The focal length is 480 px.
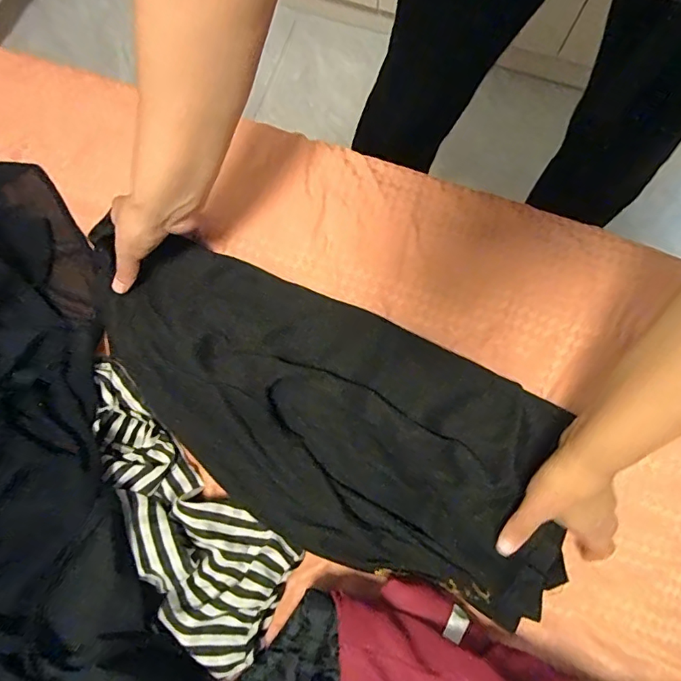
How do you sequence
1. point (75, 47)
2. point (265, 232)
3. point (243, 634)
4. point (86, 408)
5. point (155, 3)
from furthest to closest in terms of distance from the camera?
point (75, 47) > point (265, 232) > point (86, 408) > point (243, 634) > point (155, 3)

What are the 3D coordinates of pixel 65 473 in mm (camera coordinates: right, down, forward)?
(-270, 131, 476)

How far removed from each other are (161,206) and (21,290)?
0.746 ft

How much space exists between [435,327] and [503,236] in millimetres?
130

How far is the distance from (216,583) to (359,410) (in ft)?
0.732

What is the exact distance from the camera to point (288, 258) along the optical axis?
55.5 centimetres

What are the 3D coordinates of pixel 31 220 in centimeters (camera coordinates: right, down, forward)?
(-35.6, -13.9, 55.9)

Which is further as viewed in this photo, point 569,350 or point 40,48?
point 40,48

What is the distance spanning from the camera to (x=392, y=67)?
62.1cm

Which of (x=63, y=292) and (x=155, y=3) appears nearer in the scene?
(x=155, y=3)

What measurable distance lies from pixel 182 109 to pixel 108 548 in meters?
0.391

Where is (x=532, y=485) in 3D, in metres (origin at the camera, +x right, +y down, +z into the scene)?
(0.165, 0.125, 0.417)

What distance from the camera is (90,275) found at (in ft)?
1.843

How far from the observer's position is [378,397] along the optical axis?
488 millimetres

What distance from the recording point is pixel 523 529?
42.6 centimetres

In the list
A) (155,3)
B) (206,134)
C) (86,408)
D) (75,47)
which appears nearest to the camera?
(155,3)

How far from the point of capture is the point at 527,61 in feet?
3.506

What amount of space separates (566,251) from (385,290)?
205 millimetres

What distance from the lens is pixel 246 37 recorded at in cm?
34.0

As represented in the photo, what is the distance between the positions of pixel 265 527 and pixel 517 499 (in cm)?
25.0

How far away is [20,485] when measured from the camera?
466mm

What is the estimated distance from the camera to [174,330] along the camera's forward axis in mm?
505

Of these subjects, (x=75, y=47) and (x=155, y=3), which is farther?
(x=75, y=47)
